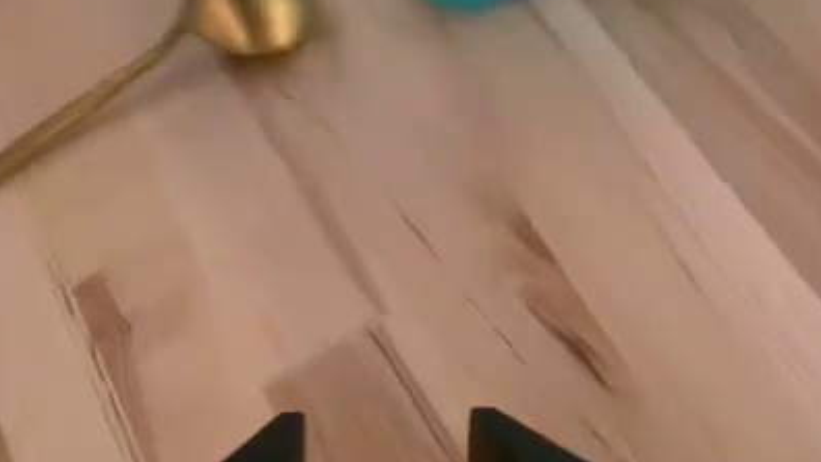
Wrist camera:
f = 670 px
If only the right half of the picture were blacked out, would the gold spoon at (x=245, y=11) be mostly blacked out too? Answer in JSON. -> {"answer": "no"}
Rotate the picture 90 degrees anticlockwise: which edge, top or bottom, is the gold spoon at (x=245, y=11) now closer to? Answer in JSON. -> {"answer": "bottom"}
